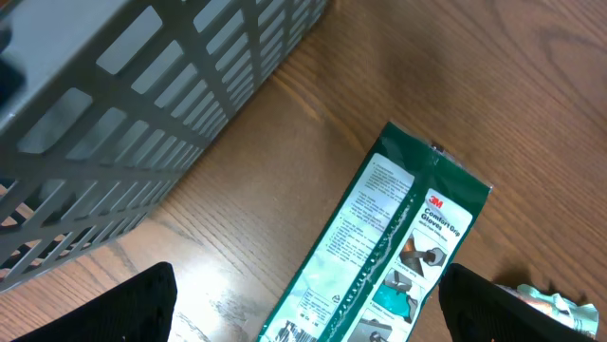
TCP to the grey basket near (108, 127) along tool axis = 50 mm
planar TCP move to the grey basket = Left 80 mm, then up 33 mm
